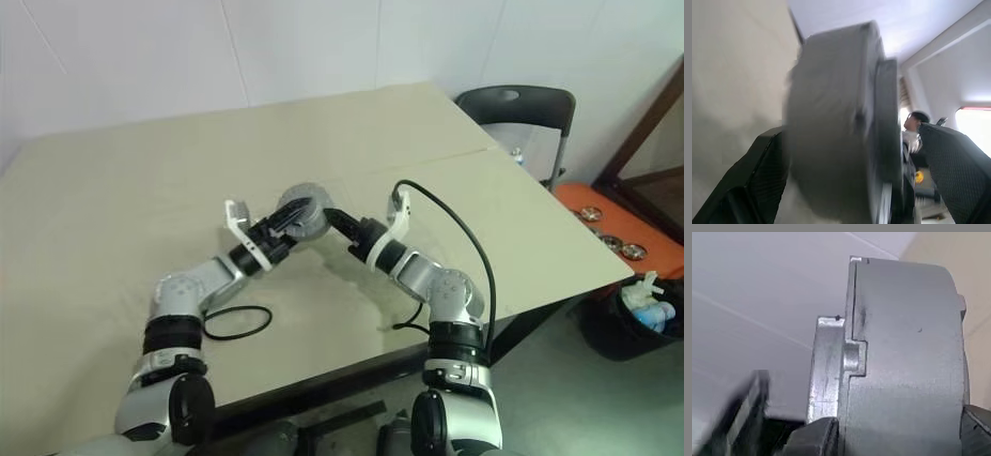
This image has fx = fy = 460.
Question: Straight-line distance, point 881,414 to the housing near 903,423 in inches? Return JSON.
Answer: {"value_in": 0.2}

Question: Straight-line distance, point 858,386 to point 876,423 in inches? Return JSON.
Answer: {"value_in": 0.3}

Question: Straight-line distance, point 857,379 to point 857,419 in inches? Return JSON.
Answer: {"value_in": 0.3}

Question: Straight-line distance, point 892,274 to point 824,395 in inches? Return JSON.
Answer: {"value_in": 1.5}

Question: Give me the depth of point 857,419. [inches] Return JSON.
Answer: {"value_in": 3.6}

